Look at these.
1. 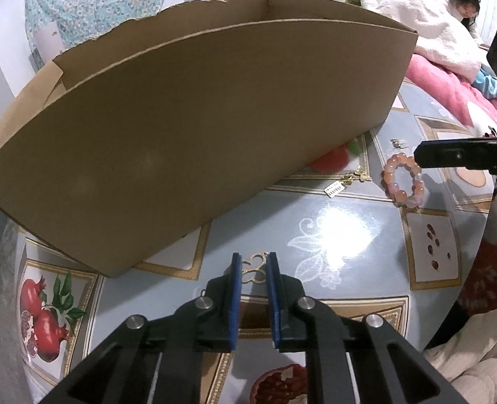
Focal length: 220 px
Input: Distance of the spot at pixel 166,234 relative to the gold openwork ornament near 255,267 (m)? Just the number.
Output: 0.056
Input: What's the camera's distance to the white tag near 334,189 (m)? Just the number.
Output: 0.154
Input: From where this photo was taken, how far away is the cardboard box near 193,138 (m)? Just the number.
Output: 0.084
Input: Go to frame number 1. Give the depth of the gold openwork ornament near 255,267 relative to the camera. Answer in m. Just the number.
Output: 0.128
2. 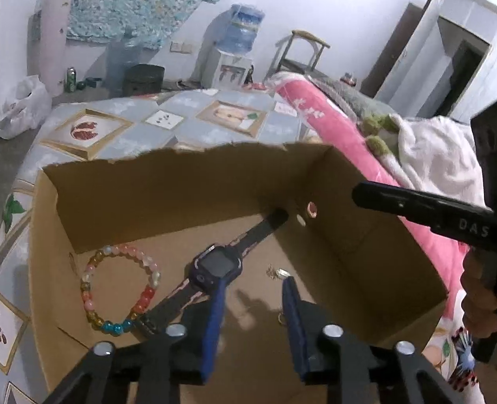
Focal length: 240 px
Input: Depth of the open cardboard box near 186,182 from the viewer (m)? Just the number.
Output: 0.213
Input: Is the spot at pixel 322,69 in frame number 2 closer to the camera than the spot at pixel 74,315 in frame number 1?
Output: No
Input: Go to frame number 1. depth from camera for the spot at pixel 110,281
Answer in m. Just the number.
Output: 0.124
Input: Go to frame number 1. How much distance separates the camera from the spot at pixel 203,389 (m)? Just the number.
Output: 0.089
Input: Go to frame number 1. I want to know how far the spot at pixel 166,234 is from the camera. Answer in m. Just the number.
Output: 0.125
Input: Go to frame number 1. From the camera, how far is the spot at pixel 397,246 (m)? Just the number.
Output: 0.128
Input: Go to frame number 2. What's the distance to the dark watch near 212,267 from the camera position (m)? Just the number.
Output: 0.227
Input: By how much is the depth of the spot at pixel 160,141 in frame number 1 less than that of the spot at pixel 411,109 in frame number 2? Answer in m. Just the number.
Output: 2.582
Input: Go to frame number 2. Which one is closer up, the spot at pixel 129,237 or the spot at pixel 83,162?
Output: spot at pixel 83,162
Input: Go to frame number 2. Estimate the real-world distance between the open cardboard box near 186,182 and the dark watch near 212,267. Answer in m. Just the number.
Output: 0.085
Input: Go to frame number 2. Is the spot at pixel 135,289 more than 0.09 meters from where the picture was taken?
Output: Yes
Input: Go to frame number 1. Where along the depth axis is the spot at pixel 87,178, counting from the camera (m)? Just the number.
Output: 0.066
